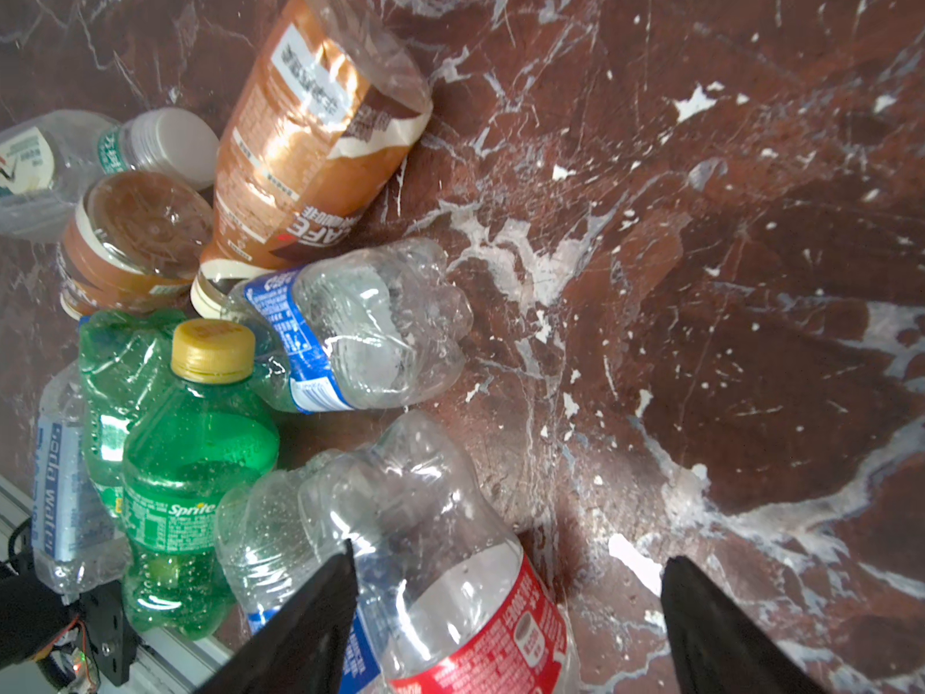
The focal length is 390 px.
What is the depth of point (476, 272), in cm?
17.4
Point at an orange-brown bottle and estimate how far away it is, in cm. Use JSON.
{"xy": [335, 107], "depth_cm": 13.2}
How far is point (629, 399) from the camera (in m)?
0.148
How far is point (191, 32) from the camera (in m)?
0.255
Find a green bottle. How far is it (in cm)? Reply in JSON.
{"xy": [203, 442], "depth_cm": 17.4}
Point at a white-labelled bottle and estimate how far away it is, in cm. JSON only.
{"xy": [80, 547], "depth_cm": 24.0}
